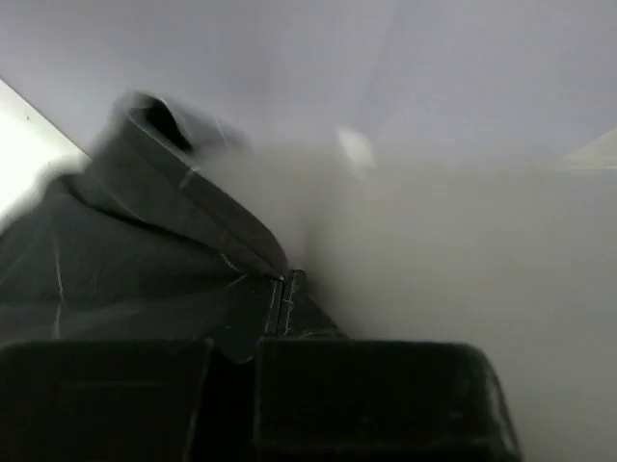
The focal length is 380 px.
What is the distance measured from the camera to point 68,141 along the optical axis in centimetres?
68.5

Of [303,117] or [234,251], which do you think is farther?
[303,117]

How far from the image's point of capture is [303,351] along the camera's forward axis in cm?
3.5

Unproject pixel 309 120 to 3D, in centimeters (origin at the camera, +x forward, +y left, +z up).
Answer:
(62.4, -1.4, 18.8)

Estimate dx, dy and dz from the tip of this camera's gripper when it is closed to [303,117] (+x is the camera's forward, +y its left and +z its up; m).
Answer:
(0.469, -0.009, 0.208)

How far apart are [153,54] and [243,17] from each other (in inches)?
5.23

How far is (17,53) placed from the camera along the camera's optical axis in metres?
0.462

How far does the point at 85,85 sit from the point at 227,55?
0.712 ft

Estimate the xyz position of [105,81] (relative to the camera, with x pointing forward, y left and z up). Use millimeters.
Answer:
(517, 270, 212)

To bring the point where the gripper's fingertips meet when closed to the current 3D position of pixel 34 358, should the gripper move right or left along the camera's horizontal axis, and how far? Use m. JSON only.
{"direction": "left", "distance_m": 0.019}

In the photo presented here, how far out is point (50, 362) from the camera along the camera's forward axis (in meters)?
0.034

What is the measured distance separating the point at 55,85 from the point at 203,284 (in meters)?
0.570

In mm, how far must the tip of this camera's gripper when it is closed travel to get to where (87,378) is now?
117

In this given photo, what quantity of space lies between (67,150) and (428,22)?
0.630m

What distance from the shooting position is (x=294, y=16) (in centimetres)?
41.5

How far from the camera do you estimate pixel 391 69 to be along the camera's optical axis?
0.505 m

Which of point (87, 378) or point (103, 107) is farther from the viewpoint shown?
point (103, 107)

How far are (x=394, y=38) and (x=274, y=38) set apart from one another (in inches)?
5.64

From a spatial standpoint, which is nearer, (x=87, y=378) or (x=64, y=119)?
(x=87, y=378)

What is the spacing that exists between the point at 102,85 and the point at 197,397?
1.968 ft

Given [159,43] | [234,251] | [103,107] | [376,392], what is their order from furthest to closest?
[103,107] > [159,43] > [234,251] > [376,392]

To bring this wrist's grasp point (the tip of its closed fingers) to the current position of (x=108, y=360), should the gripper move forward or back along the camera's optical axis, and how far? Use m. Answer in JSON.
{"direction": "back", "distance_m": 0.115}

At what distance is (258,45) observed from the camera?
0.457 meters

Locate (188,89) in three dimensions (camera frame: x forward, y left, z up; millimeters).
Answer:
(541, 162, 208)

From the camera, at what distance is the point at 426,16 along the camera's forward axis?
16.31 inches

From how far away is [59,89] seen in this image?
53.3 centimetres

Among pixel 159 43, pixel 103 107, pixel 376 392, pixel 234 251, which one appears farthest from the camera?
pixel 103 107
